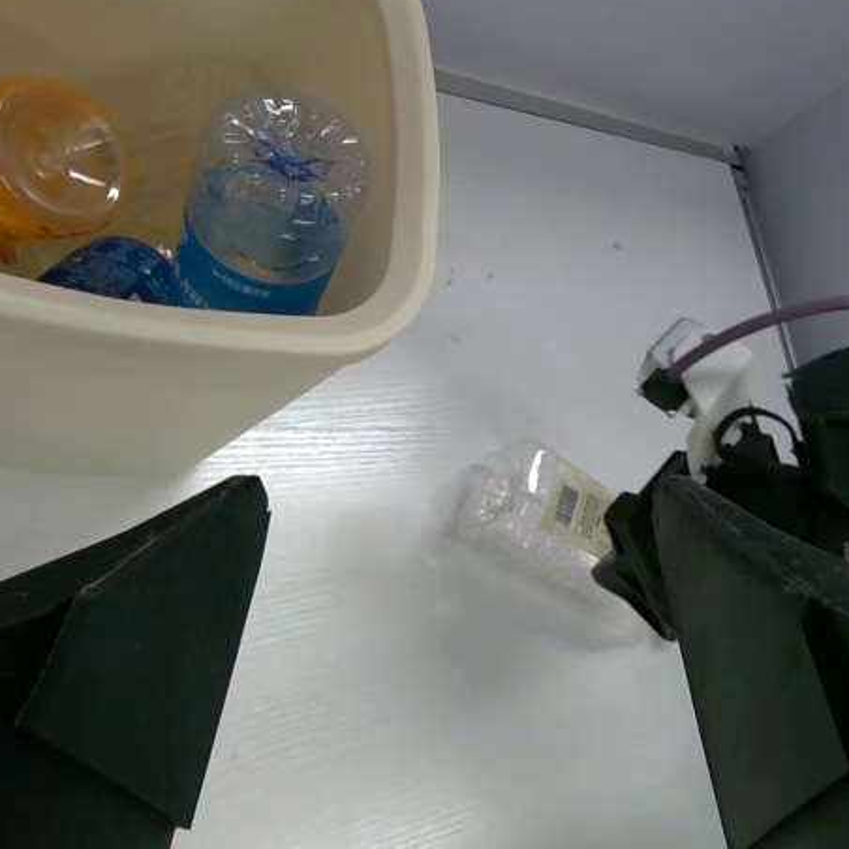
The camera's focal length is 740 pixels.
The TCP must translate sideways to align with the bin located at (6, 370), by 147 millimetres to the left.
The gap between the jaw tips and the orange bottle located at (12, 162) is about 247 millimetres.
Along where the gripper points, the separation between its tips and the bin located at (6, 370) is 75 millimetres.
